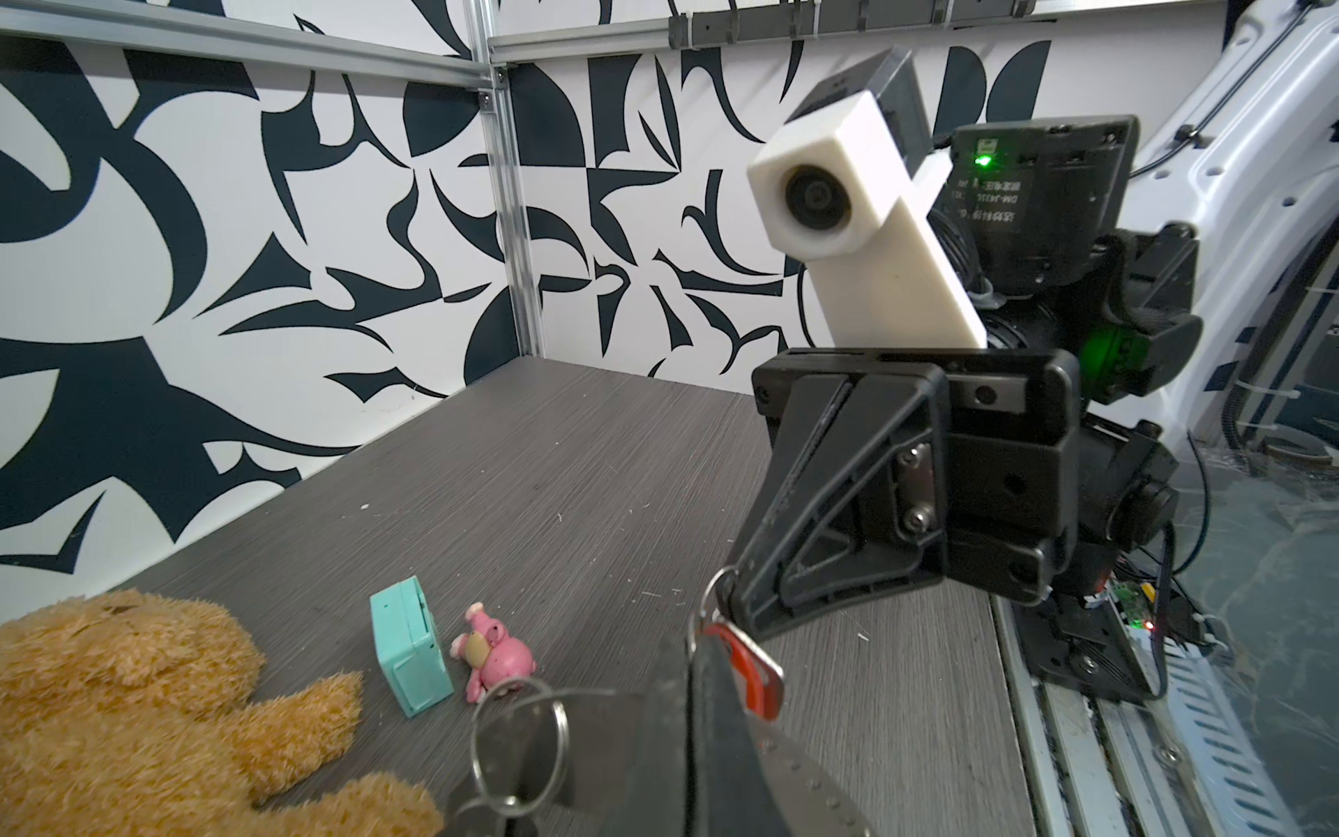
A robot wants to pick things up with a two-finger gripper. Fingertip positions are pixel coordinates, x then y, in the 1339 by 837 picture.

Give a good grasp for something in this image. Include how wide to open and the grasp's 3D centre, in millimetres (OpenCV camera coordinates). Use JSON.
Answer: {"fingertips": [[368, 671], [453, 625]], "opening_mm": 53, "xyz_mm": [-190, 161, 323]}

